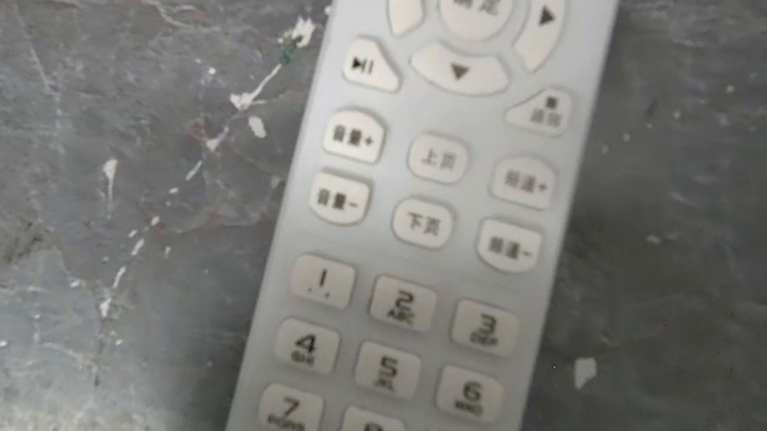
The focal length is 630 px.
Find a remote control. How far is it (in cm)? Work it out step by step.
Pixel: (407, 285)
Endpoints: (307, 103), (577, 170)
Size in pixels = sqrt((577 - 307)**2 + (170 - 103)**2) = 278 px
Actual size ~ 4.9 cm
Distance = focal length * actual size / size in pixels = 630 * 4.9 / 278 = 11.1 cm
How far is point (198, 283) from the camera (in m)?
0.131
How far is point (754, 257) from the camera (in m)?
0.124
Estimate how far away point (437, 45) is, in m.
0.112
